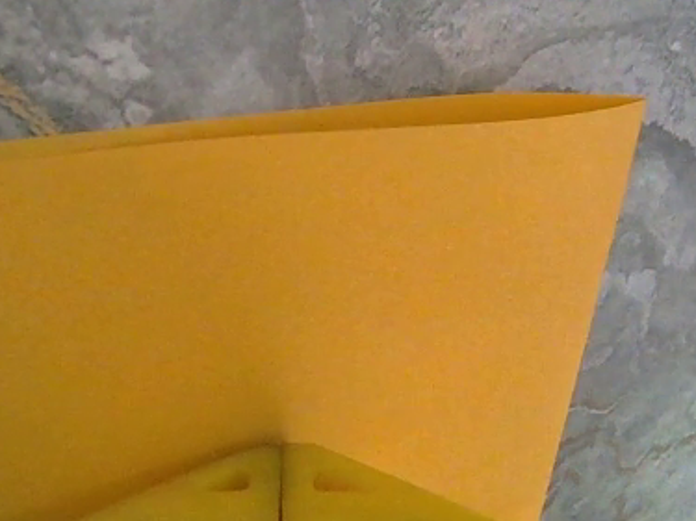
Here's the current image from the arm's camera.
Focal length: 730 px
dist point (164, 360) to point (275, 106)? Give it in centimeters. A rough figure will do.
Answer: It's about 3 cm.
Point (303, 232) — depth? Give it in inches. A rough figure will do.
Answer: Roughly 3 in.
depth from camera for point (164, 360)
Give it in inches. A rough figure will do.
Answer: 3 in from the camera.
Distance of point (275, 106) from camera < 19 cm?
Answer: Yep.
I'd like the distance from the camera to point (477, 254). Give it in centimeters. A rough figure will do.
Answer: Depth: 11 cm.
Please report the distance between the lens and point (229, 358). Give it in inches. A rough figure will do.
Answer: I'd estimate 3 in.
